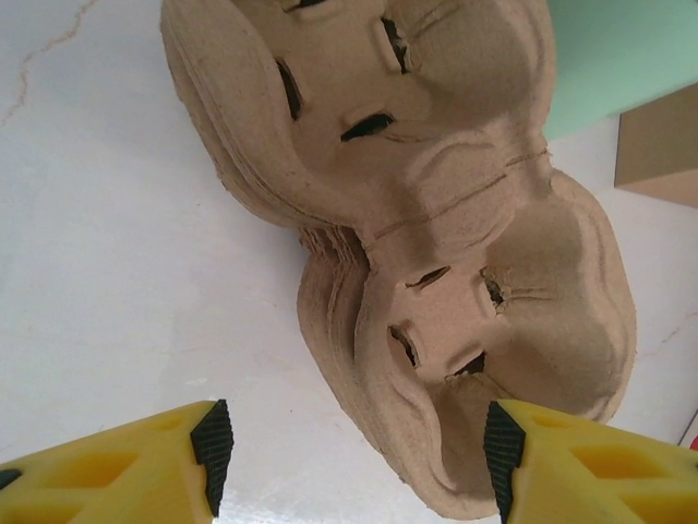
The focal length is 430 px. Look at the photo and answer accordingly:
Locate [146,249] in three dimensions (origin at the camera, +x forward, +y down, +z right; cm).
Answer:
(20.5, -0.6, -9.7)

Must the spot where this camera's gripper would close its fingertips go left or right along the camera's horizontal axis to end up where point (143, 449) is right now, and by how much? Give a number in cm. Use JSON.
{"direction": "left", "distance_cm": 3.6}

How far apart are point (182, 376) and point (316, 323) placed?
0.314ft

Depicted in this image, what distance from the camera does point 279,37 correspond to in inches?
5.69

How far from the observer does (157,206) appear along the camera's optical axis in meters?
0.207

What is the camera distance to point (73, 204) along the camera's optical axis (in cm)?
19.7

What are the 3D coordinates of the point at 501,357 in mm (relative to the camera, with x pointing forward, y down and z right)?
(183, 41, 65)

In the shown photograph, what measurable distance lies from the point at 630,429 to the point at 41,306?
35.0 centimetres

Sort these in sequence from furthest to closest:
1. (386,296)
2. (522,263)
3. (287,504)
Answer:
(287,504) > (522,263) > (386,296)

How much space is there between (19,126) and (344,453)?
0.731 feet

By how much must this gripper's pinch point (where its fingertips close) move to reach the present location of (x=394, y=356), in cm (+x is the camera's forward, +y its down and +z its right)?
(3.4, -0.7, 1.2)

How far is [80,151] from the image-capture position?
198 mm

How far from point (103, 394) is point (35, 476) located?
15.5 cm

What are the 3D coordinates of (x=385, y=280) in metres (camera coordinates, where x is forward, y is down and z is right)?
(0.119, 0.005, 0.010)

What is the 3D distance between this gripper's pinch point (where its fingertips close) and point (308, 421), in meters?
0.141

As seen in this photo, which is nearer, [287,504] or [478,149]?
[478,149]

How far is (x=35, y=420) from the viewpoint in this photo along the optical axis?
0.191 m

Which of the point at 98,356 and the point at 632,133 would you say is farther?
the point at 632,133

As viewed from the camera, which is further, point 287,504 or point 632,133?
point 632,133

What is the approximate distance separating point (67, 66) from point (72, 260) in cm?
9.1

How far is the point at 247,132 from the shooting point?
0.105 metres

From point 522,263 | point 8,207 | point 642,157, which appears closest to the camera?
point 522,263

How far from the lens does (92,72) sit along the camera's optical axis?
201mm

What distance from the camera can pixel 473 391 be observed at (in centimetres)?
17.3

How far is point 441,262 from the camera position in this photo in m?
0.127

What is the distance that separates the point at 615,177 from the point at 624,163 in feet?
0.034

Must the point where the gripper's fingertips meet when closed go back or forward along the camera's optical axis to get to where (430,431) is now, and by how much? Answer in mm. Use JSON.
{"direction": "forward", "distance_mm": 35}
